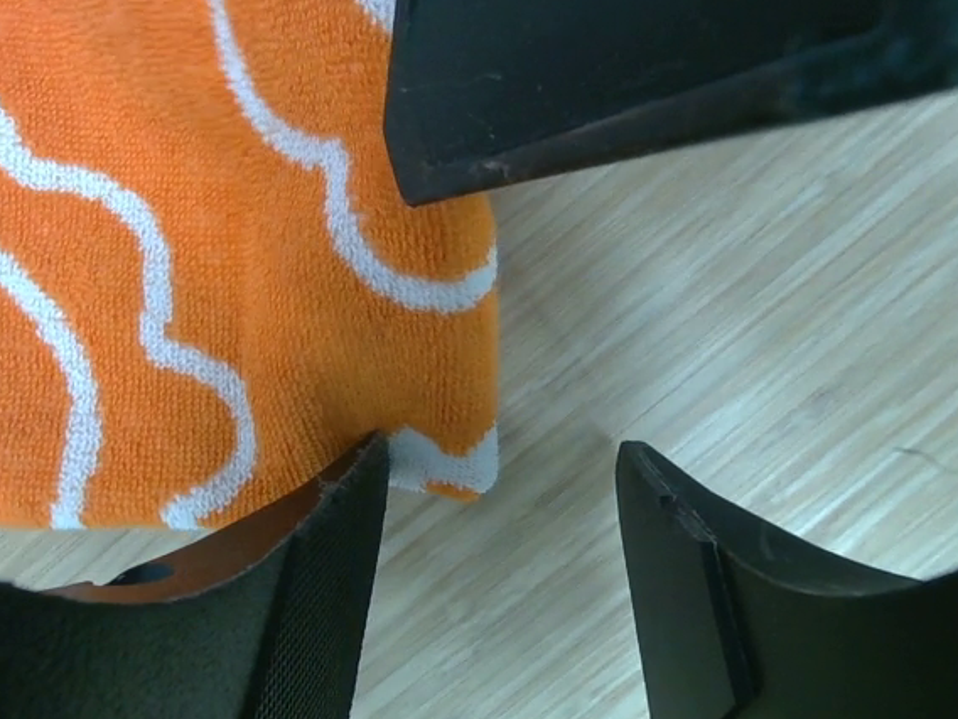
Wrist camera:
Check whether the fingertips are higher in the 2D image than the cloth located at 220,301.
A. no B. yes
A
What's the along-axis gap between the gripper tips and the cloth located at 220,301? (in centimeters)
2.2 centimeters
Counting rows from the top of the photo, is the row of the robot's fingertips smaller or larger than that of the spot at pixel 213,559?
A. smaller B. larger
A
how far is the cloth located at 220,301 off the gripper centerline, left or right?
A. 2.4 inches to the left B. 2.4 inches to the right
A
